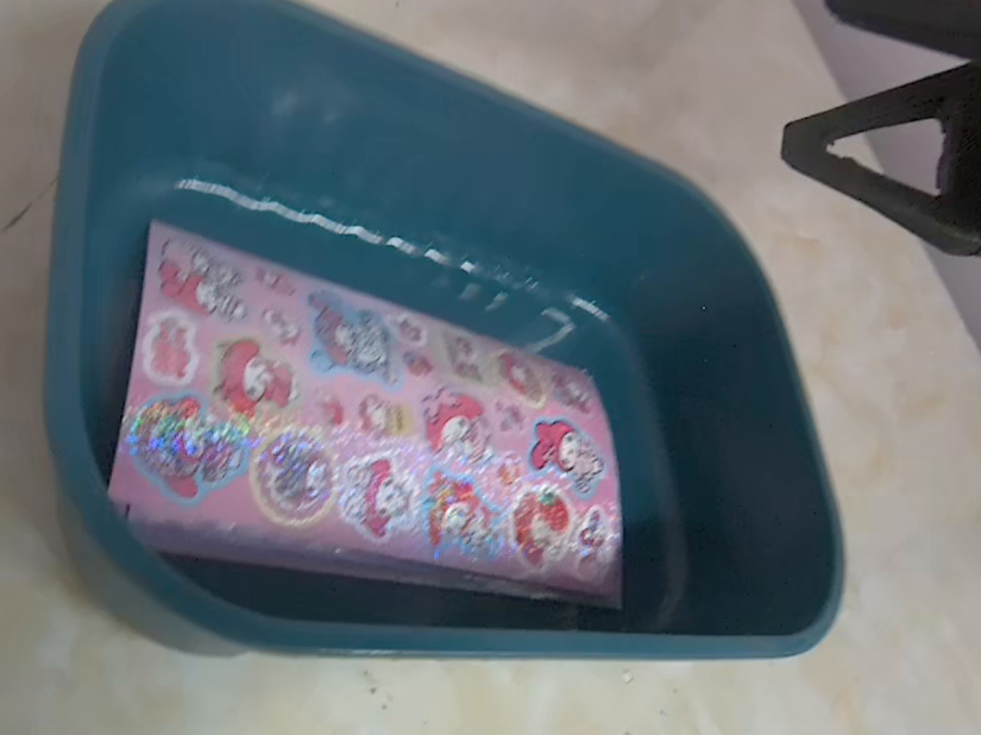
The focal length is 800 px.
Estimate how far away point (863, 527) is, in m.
0.392
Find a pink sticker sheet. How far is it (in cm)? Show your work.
Location: (352, 439)
Edge pixels: (359, 574), (401, 309)
Size in pixels = √((401 − 359)² + (574 − 309)²) = 268 px
Real size ≈ 9.0 cm
Distance from the camera = focal length × real size ÷ size in pixels = 800 × 9.0 ÷ 268 = 26.9 cm
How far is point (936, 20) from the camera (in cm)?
20.4
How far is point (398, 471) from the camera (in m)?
0.251
